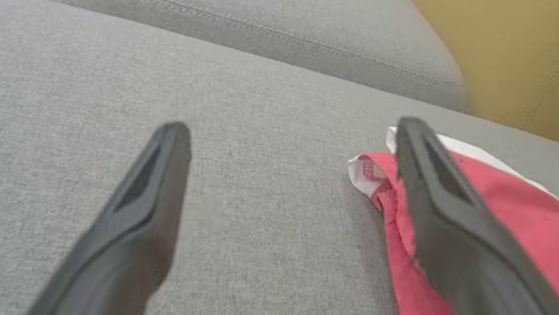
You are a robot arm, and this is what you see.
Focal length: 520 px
quick check: pixel column 356, row 193 or pixel column 294, row 82 closer to cam?
(a) pixel column 294, row 82
(b) pixel column 356, row 193
Answer: b
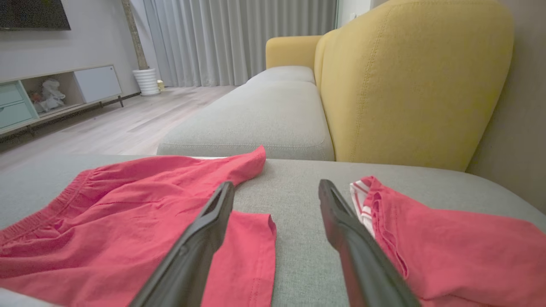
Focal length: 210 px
quick check: pixel column 262, row 30 or pixel column 291, row 44 closer to cam?
(a) pixel column 291, row 44
(b) pixel column 262, row 30
Answer: a
